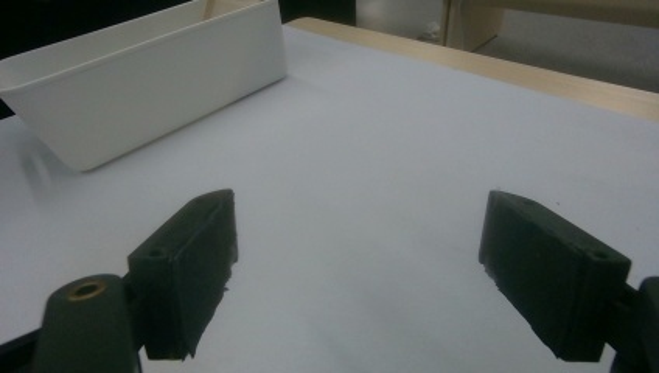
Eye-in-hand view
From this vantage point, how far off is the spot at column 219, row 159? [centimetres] 31.9 cm
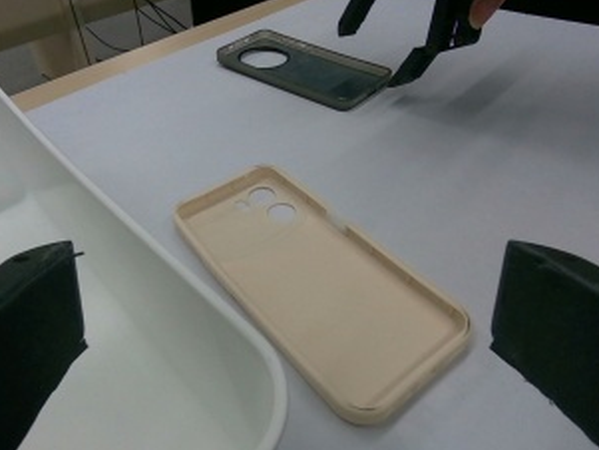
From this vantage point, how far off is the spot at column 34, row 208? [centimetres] 26.8 cm
